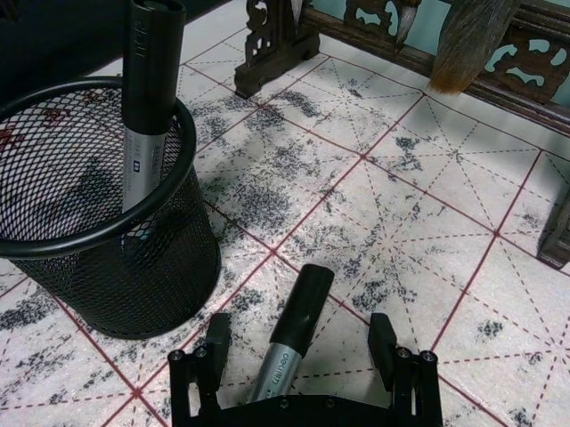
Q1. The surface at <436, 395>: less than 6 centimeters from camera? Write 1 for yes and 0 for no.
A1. 0

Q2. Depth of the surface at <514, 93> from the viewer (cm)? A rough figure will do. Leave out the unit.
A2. 20

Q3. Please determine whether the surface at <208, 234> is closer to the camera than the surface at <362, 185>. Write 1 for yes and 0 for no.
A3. 1

